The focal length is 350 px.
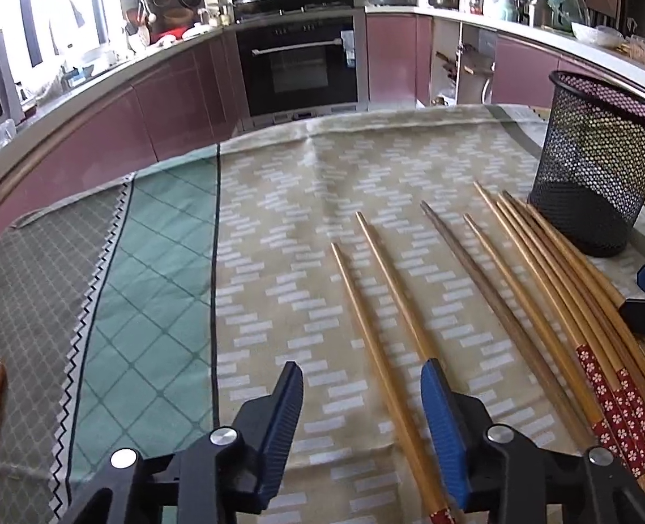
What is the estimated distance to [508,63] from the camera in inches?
39.20

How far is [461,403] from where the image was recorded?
8.2 centimetres

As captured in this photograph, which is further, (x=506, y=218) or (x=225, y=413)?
(x=506, y=218)

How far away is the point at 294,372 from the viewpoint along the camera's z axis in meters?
0.105

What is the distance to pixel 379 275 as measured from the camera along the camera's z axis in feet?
0.578

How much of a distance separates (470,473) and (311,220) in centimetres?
17.3

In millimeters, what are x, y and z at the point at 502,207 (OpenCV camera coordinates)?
(117, -38, 206)

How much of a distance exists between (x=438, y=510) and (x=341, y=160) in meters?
0.238

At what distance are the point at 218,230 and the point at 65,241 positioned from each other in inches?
6.01

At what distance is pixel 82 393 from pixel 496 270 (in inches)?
9.00

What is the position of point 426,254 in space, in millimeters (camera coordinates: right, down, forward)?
(56, -4, 184)

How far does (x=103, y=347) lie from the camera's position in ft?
0.525

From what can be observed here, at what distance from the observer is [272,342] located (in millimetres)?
154

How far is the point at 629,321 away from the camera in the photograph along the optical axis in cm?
12.3

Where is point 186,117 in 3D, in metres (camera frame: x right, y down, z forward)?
(-0.561, -0.581, 1.250)

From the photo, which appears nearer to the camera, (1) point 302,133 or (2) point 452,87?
(1) point 302,133

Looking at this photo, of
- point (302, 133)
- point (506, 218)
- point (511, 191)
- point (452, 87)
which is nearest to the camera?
point (506, 218)

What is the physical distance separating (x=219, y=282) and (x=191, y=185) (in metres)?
0.114

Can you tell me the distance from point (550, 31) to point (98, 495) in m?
1.321

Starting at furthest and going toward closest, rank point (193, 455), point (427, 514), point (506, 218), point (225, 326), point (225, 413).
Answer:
point (506, 218) → point (225, 326) → point (225, 413) → point (427, 514) → point (193, 455)

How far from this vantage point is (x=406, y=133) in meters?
0.287

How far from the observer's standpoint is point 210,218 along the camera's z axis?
0.761 ft

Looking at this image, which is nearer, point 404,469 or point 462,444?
point 462,444
